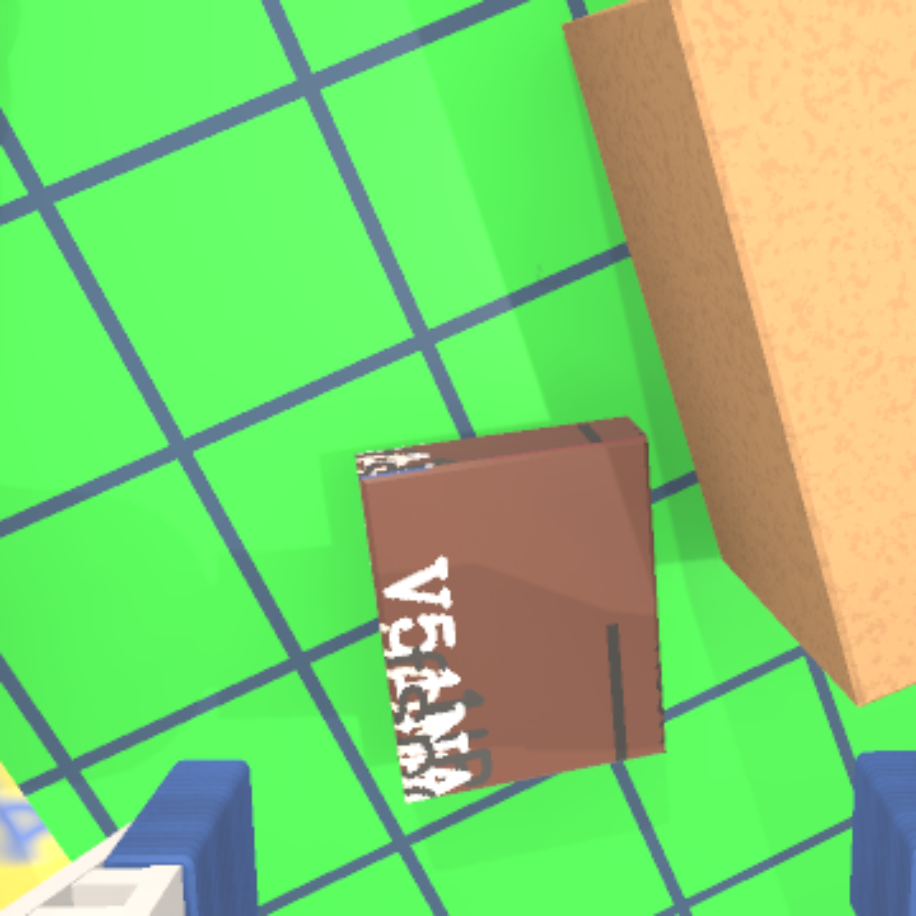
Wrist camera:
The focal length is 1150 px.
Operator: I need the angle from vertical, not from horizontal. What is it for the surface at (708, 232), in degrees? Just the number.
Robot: 0
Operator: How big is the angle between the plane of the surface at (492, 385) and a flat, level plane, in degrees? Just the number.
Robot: 0
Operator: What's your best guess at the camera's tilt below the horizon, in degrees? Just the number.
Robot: 71
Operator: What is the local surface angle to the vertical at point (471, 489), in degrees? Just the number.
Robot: 90
